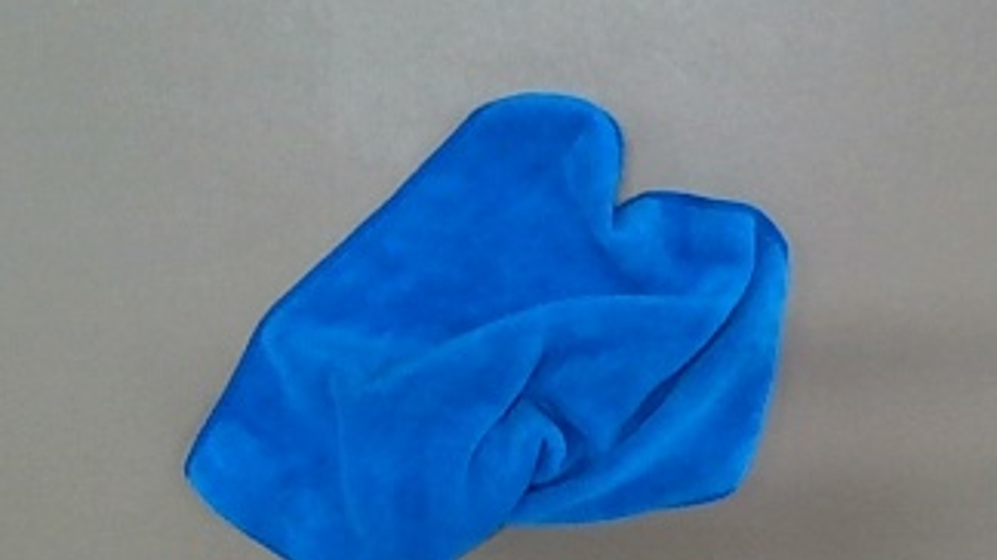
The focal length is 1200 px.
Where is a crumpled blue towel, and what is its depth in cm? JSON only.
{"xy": [509, 355], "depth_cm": 54.2}
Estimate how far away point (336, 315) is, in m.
0.555
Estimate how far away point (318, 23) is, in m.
0.537
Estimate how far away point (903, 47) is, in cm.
54.2
